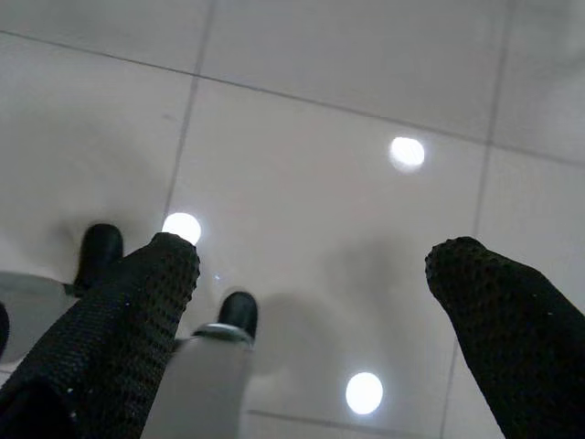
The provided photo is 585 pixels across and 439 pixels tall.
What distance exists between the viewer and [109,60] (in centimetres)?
64.1

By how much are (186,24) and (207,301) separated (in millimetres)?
481

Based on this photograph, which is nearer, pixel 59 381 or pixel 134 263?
pixel 59 381

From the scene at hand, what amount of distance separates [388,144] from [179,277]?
64.0 centimetres

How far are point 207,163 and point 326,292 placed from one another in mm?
308

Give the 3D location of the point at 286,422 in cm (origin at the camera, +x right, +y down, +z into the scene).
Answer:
(-0.8, 36.1, 65.5)

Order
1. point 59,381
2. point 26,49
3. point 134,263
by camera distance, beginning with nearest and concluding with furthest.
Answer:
point 59,381 → point 134,263 → point 26,49

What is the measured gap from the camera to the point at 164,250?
0.086 metres

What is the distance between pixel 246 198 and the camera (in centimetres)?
65.4

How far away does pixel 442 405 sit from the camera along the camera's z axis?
2.197 ft

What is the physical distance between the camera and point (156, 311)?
7.7cm

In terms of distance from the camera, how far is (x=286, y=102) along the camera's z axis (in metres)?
0.659

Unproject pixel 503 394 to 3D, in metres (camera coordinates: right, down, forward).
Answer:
(0.041, 0.034, 0.071)

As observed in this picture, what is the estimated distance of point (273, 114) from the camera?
2.159ft

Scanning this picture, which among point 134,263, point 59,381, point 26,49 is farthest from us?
point 26,49

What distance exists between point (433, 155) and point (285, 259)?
1.091ft

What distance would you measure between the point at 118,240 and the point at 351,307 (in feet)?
1.375

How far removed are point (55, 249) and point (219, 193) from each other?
289 millimetres

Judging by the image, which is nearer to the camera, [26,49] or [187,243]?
[187,243]

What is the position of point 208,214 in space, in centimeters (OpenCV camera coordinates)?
(-14.4, -0.6, 64.9)

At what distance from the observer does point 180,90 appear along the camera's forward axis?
646 millimetres

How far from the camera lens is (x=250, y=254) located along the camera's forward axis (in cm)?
65.2

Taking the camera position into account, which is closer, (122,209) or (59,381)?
(59,381)
